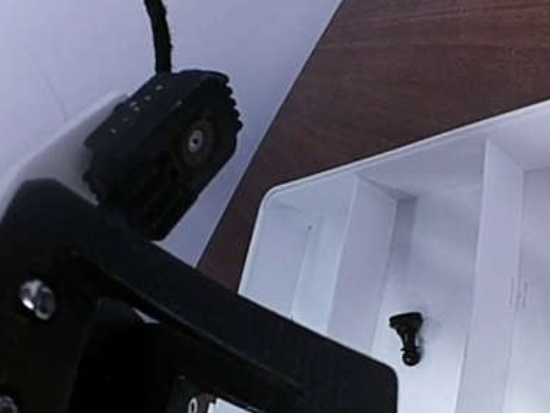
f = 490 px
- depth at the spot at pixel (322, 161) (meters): 0.359
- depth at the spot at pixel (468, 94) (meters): 0.257
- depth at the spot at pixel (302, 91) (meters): 0.433
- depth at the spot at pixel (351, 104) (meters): 0.356
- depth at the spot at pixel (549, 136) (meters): 0.173
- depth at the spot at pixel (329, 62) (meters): 0.414
